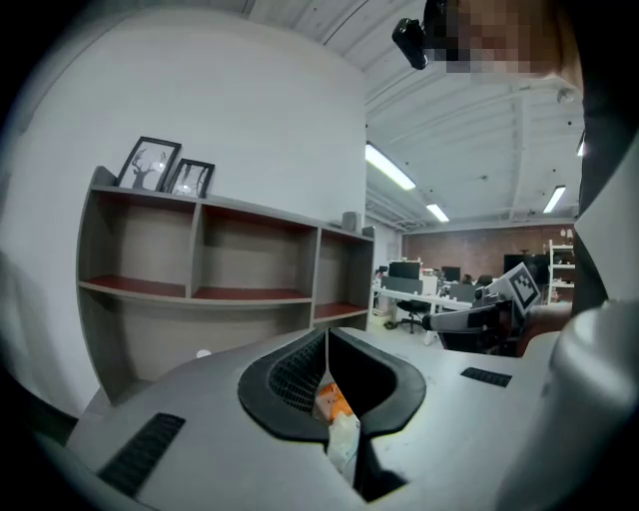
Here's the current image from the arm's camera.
* **the point at (348, 270) depth (from camera):** 2.2ft
* **distant one of the point at (420, 331), the point at (422, 130):** The point at (420, 331)
* **lens-to-point at (375, 151) distance:** 4.8ft
* **the point at (340, 288) depth estimate:** 2.1ft
* **the point at (348, 267) camera distance:** 2.2ft
* **distance between the point at (340, 288) and the point at (348, 267):** 0.3ft
* **camera range to the point at (428, 273):** 7.0ft
